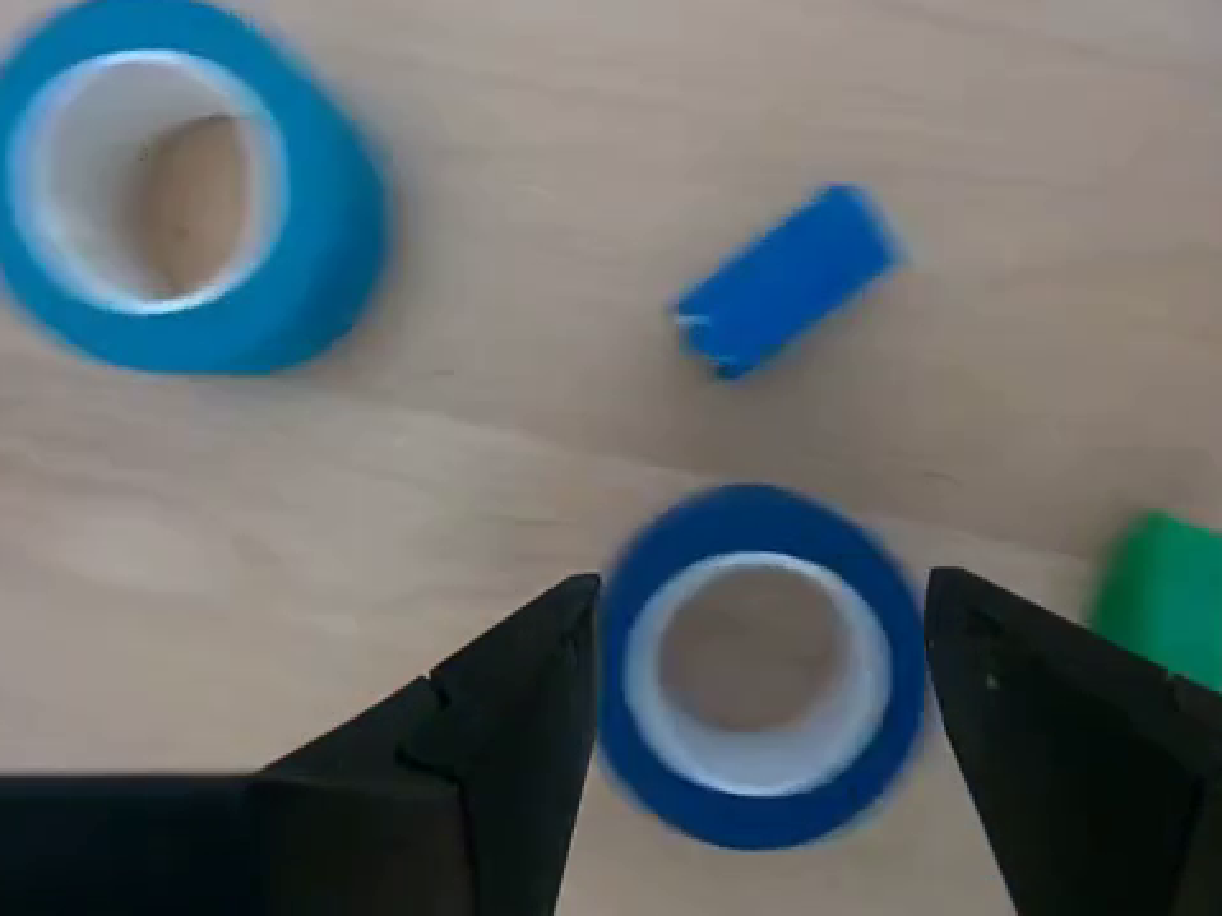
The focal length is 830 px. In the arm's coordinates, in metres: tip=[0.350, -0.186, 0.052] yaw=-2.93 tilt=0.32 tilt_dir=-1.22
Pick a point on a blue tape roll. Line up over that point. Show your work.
Blue tape roll: at (738, 519)
Where the gripper would land: (751, 565)
Gap right in the picture ≈ -0.002 m
Gap up in the picture ≈ 0.008 m
Picture right, in the arm's axes = (cos(yaw), sin(yaw)) = (cos(-2.93), sin(-2.93)) = (-0.978, -0.210)
Picture up, in the arm's axes = (-sin(yaw), cos(yaw)) = (0.210, -0.978)
Move = gap right * picture right + gap up * picture up = -0.002 * (-0.978, -0.210) + 0.008 * (0.210, -0.978) = (0.004, -0.007) m
Goal = tip + move = (0.350, -0.186) + (0.004, -0.007) = (0.354, -0.193) m
Length of the move = sqrt(0.004^2 + (-0.007)^2) = 0.008 m
Already lined up (within 0.02 m)? 0.008 < 0.02, so yes
